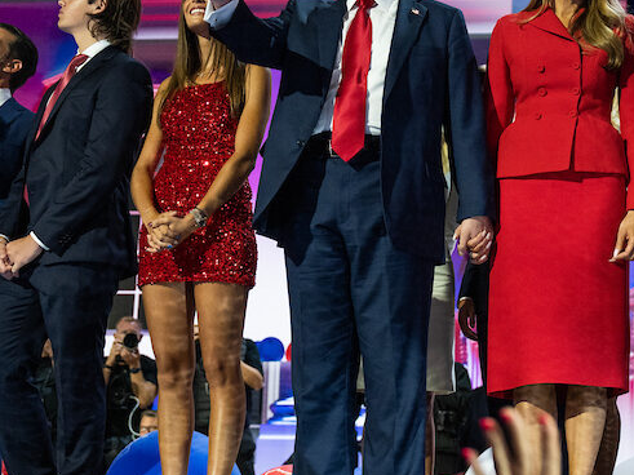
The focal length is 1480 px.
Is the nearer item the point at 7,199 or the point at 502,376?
the point at 502,376

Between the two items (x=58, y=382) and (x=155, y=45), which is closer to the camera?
(x=58, y=382)

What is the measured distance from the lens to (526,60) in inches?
131

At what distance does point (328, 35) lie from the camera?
134 inches

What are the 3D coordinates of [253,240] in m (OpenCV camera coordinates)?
(-0.15, 0.01, 3.57)

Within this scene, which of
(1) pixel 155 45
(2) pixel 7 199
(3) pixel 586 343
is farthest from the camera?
(1) pixel 155 45

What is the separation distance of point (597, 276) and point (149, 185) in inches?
44.4

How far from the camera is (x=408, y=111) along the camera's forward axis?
10.8ft

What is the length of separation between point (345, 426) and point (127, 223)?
0.88 metres

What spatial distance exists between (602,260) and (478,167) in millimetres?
340

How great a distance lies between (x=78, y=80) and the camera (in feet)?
12.5

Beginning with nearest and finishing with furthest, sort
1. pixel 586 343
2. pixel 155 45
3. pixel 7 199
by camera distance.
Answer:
pixel 586 343 < pixel 7 199 < pixel 155 45

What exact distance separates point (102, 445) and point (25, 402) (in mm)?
251

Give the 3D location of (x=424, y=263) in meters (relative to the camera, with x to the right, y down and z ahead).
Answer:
(0.24, 0.06, 3.26)

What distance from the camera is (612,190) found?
128 inches

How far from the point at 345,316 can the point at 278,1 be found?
4392 mm

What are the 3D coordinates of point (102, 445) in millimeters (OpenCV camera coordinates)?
(-513, 499, 3588)

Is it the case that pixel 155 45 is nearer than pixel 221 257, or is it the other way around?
pixel 221 257

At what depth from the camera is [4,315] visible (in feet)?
12.2

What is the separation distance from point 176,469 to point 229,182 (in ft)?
2.26

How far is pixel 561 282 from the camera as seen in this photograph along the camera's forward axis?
3219mm

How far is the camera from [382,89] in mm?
3311

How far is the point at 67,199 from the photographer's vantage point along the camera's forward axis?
3.64 m
